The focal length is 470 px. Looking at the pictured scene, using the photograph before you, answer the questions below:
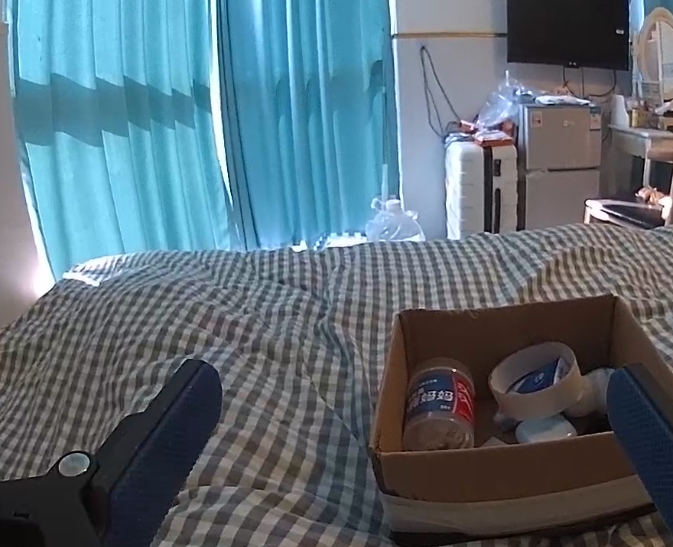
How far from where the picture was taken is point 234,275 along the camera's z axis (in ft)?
2.539

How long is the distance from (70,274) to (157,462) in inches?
35.51

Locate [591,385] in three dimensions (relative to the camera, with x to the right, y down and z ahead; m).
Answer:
(0.226, 0.107, 0.375)

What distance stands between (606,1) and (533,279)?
2.253 metres

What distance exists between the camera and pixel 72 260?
1.134 metres

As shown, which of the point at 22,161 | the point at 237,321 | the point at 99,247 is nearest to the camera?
the point at 237,321

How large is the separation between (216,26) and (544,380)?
235.4 centimetres

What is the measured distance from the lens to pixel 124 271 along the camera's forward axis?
79.3 centimetres

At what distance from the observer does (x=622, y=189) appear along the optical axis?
7.122 feet

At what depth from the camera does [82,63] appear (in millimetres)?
1081

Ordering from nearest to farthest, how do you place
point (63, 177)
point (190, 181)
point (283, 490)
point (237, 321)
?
point (283, 490), point (237, 321), point (63, 177), point (190, 181)

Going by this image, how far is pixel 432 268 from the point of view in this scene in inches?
28.27

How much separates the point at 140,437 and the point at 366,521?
11.72 inches

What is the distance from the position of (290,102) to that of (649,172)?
1854mm

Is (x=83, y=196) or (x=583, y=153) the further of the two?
(x=583, y=153)

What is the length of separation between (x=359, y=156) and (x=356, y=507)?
90.35 inches

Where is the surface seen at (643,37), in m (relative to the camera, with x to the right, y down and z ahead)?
(1.648, -1.291, 1.935)

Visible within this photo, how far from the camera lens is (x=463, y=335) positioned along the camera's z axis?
0.436 metres

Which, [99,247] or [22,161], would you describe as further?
[99,247]

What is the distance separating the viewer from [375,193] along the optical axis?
256.0cm

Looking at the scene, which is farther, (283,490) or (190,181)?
(190,181)

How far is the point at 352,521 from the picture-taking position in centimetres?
32.2

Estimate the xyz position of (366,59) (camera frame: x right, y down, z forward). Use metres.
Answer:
(0.132, -1.114, 2.283)
